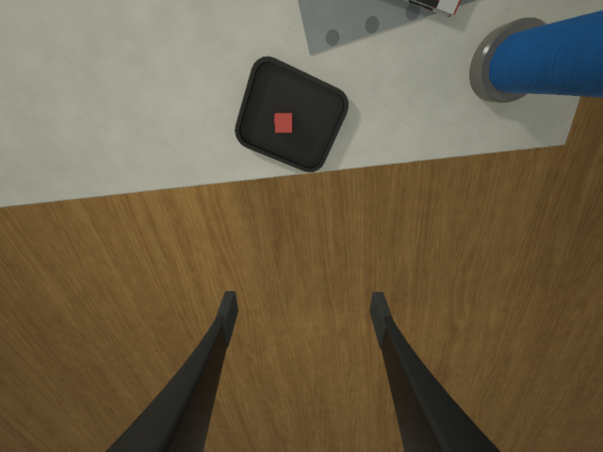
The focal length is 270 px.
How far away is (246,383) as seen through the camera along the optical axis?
5.487ft

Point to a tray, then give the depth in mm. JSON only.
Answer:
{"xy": [298, 98], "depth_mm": 360}

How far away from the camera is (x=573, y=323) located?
143.7cm

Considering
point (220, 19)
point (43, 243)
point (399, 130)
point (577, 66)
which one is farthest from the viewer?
point (43, 243)

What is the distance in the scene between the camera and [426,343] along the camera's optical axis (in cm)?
150.6

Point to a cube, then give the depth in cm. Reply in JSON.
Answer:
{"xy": [283, 122], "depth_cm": 35.3}

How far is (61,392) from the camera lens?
170.9cm

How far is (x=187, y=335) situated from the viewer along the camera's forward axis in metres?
1.48

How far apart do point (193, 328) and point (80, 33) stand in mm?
1408

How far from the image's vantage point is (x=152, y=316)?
141.0 cm

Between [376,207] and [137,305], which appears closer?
[376,207]

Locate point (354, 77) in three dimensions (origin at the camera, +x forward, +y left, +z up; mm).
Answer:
(352, -70, 196)

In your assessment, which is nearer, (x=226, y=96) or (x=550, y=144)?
(x=226, y=96)

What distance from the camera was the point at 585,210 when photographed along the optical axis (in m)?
1.13

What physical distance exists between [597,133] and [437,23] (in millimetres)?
1151

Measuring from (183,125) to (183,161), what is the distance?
0.05 meters

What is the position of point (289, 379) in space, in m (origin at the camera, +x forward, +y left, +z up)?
(1.656, 0.073, -0.959)

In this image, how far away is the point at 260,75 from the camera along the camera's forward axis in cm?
34.8

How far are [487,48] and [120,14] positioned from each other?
444mm
